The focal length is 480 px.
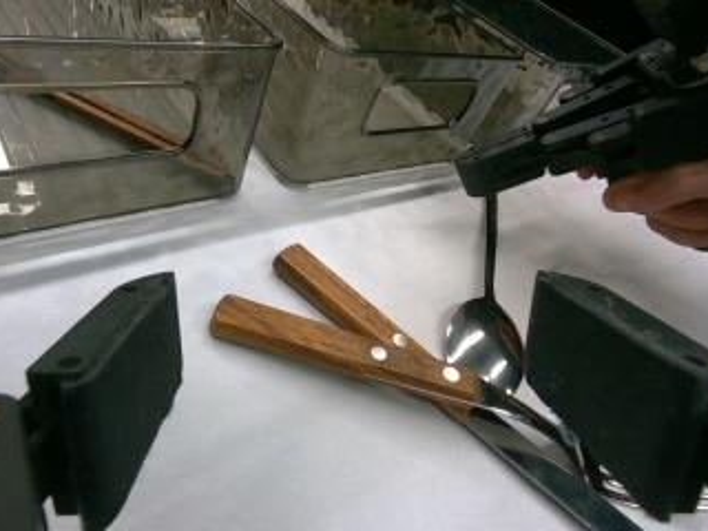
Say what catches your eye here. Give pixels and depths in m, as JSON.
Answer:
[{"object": "spoon", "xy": [483, 337], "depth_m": 0.216}]

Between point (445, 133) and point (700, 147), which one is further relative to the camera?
point (445, 133)

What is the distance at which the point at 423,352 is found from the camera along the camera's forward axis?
189mm

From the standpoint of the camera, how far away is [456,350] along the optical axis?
0.21 meters

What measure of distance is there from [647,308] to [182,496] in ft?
0.91

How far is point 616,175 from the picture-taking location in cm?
24.3

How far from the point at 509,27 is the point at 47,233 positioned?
1.497ft

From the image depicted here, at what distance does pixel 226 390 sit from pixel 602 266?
0.25 meters

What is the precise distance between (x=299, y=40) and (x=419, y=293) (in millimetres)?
126

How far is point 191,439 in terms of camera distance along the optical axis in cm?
14.3

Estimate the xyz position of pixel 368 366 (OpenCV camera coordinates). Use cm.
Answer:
(0.5, 3.5, 16.9)

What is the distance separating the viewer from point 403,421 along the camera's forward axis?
6.95 inches

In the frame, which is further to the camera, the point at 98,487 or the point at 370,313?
the point at 370,313

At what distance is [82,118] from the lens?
0.23 metres

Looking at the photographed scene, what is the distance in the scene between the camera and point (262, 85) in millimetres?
191

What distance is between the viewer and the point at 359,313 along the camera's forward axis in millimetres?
192

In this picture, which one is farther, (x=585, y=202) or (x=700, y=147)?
(x=585, y=202)

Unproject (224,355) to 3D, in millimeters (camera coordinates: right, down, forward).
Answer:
(-46, 32, 168)
